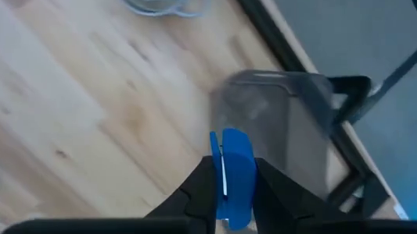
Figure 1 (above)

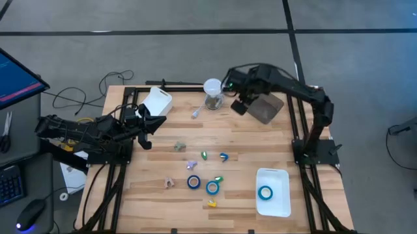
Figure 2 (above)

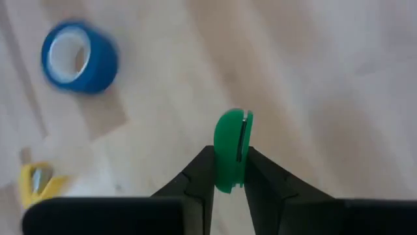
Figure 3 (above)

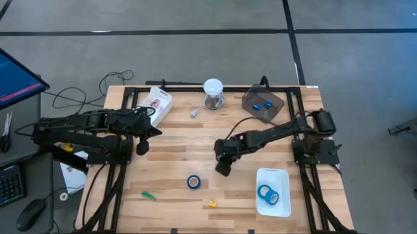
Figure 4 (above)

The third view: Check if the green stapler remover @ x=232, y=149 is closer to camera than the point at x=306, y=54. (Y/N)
Y
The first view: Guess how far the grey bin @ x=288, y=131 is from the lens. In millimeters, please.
383 mm
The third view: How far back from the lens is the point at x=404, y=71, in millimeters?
137 mm
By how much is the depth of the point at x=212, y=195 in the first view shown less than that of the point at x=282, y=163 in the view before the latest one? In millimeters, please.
84 mm
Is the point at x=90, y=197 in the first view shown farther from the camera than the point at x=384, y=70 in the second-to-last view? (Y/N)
Y
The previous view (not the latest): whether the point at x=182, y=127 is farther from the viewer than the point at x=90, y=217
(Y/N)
Y
